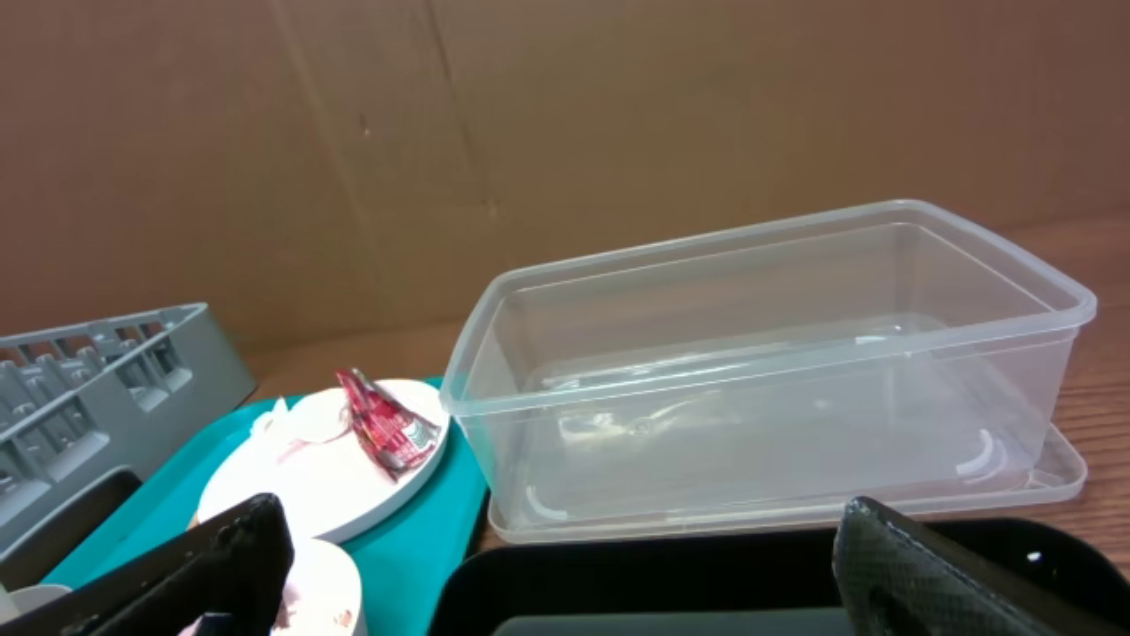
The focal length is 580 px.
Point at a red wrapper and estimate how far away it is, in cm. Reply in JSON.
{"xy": [398, 435], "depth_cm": 43.8}
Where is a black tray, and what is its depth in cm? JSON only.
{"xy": [731, 573], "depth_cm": 26.0}
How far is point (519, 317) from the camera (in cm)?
44.9
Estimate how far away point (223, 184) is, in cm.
62.0
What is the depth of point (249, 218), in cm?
63.6
